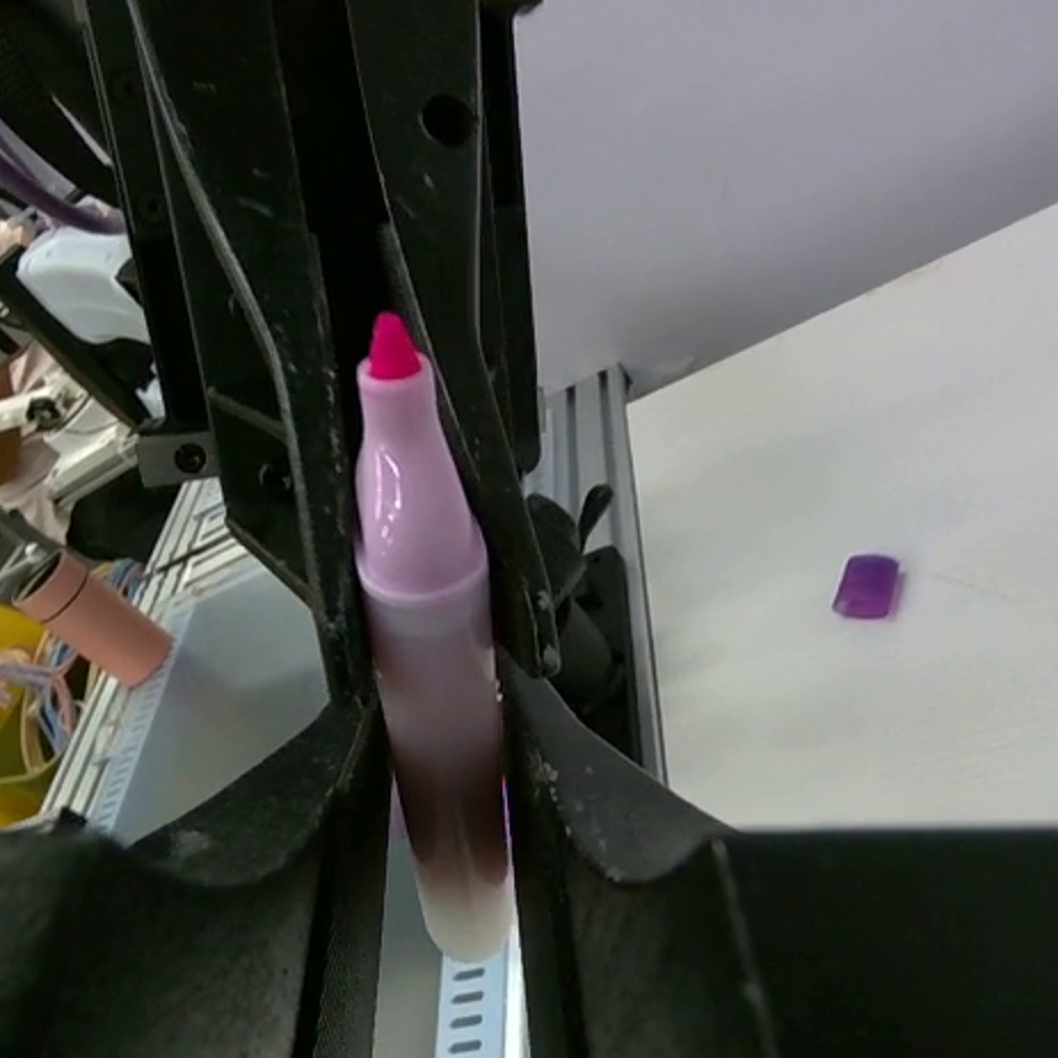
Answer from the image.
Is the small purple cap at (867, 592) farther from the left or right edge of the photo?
left
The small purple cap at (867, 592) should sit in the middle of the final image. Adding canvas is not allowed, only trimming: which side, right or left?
left
